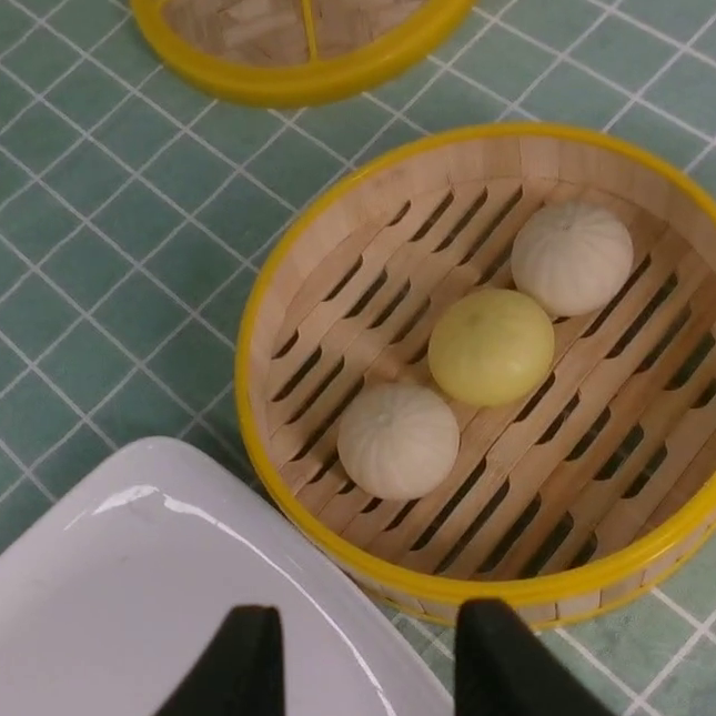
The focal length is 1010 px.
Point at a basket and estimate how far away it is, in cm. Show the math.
Pixel: (586, 495)
Edges: (327, 553), (695, 185)
Size in pixels = √((695 - 327)² + (553 - 185)²) = 520 px
True size ≈ 22.1 cm
Distance = focal length × true size / size in pixels = 1010 × 22.1 / 520 = 42.9 cm
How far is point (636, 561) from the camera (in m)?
0.375
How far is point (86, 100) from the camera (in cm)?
62.0
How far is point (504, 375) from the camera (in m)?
0.423
